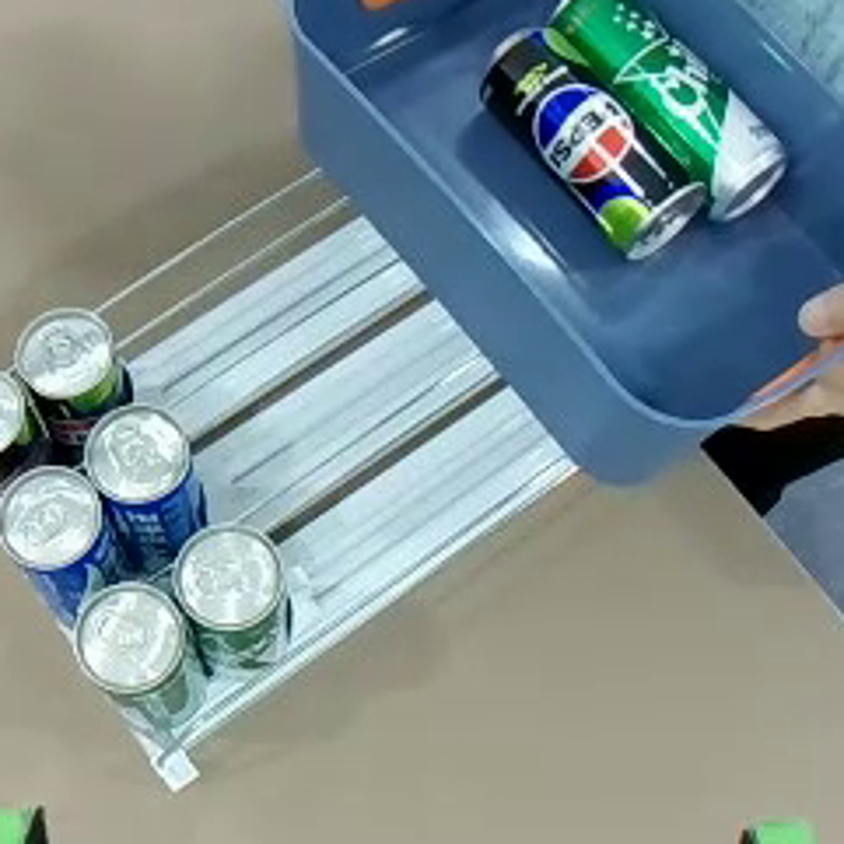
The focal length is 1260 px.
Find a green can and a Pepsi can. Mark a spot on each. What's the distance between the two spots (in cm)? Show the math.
Green can: pixel (663, 82), depth ≈ 57.0 cm
Pepsi can: pixel (537, 96), depth ≈ 56.9 cm
Offset across the image ≈ 6.2 cm
Depth offset = 57.0 - 56.9 = 0.1 cm
Distance = √(offset across the image² + depth offset²) = √(6.2² + 0.1²) = 6.2 cm
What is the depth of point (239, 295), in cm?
78.4
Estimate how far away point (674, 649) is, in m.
0.726
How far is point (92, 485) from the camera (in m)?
0.595
